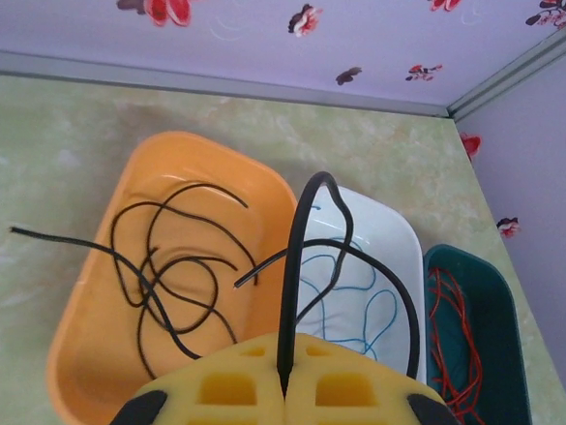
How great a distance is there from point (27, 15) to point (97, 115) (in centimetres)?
10.1

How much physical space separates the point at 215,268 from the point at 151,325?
7.9 centimetres

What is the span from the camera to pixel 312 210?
1.443ft

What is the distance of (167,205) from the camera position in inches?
14.68

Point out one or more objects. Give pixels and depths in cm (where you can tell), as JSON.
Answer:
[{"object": "white tray", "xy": [397, 240], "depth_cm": 45.7}, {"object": "black cable", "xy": [292, 279]}, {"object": "orange tray", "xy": [87, 327], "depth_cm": 30.1}]

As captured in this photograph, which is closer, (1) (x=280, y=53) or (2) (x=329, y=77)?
(1) (x=280, y=53)

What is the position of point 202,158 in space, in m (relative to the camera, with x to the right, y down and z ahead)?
(-0.077, -0.052, 0.364)

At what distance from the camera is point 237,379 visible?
0.225ft

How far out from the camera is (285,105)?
0.508 metres

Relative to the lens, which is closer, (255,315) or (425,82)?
(255,315)

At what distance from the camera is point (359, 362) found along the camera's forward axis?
0.071 m

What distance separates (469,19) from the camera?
1.683 feet

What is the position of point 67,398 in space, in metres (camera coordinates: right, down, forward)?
(-0.140, 0.120, 0.243)

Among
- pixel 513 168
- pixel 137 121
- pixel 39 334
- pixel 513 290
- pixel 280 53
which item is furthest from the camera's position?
pixel 513 168

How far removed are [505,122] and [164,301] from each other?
67.3 centimetres

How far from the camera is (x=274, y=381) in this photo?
0.216 ft

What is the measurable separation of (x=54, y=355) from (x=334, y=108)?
45.6 cm

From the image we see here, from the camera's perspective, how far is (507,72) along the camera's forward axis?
25.97 inches
